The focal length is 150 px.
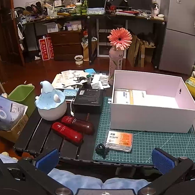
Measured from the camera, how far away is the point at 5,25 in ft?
6.300

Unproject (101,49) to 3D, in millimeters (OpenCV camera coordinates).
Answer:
(55, -759, 2200)

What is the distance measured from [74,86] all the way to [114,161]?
369mm

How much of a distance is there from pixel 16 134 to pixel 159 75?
3.178 ft

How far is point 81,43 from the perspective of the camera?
1.949 m

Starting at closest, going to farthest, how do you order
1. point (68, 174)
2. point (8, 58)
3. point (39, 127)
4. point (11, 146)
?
point (68, 174) → point (39, 127) → point (11, 146) → point (8, 58)

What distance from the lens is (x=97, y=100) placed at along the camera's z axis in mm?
531

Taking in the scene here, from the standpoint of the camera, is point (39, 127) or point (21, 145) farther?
point (39, 127)

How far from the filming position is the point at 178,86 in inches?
21.99

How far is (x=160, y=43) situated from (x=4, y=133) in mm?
1979

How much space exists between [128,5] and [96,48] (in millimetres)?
828

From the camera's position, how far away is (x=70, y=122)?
1.535ft

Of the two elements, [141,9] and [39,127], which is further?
[141,9]

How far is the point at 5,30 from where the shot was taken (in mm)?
2000

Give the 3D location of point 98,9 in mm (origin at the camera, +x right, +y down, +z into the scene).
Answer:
(0, -1071, 1528)

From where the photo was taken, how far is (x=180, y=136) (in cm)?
43.2

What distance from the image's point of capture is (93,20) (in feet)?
6.000
